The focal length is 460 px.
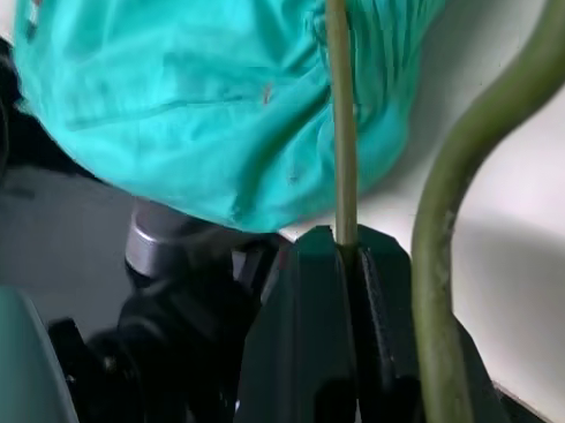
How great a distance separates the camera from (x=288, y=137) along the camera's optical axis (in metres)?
0.140

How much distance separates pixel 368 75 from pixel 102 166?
0.119 metres

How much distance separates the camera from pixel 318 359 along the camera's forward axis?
0.199 ft

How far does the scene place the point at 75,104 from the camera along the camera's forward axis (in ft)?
0.636

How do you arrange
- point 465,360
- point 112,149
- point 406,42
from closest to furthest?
point 465,360 < point 406,42 < point 112,149

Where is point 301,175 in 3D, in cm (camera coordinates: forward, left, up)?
(14.0, -0.6, 1.1)

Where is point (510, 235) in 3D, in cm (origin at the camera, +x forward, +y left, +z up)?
(14.2, -7.2, -0.8)

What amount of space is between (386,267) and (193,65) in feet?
0.358

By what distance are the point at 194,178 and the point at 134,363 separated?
0.544 feet

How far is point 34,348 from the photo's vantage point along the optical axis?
0.691 ft

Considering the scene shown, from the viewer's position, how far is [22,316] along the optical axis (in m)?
0.221

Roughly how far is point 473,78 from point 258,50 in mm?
68

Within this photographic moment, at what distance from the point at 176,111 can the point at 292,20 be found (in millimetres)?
50

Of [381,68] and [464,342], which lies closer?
[464,342]

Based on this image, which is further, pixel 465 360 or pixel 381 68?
pixel 381 68

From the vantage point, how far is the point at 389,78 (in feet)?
0.401

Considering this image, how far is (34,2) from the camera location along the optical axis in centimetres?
26.3

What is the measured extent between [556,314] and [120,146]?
0.526ft

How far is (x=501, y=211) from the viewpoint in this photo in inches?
5.61

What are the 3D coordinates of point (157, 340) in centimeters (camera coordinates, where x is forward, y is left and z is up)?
(29.6, 8.0, -8.3)

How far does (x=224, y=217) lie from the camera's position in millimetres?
155

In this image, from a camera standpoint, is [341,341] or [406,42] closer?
[341,341]

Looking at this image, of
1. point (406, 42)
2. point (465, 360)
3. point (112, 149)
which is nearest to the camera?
point (465, 360)
